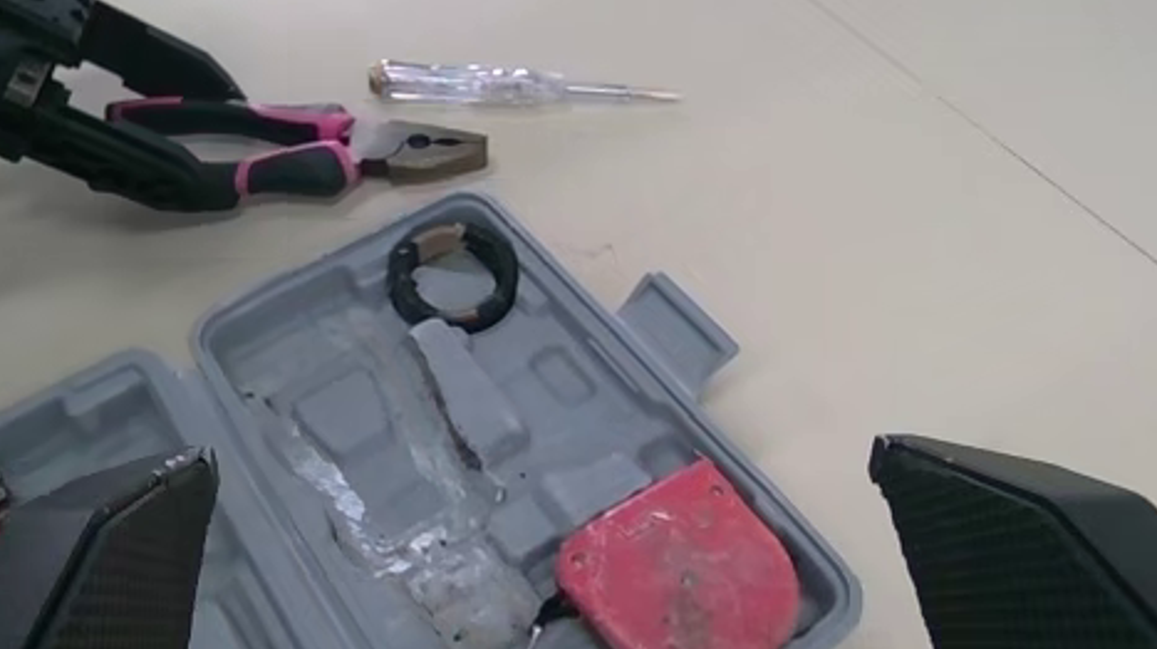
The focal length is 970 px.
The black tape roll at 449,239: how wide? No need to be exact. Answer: Around 4 centimetres
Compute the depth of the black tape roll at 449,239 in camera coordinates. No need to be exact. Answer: Around 34 centimetres
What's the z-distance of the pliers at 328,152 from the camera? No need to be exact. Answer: Around 37 centimetres
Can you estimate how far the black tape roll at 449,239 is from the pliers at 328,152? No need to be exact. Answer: Around 7 centimetres
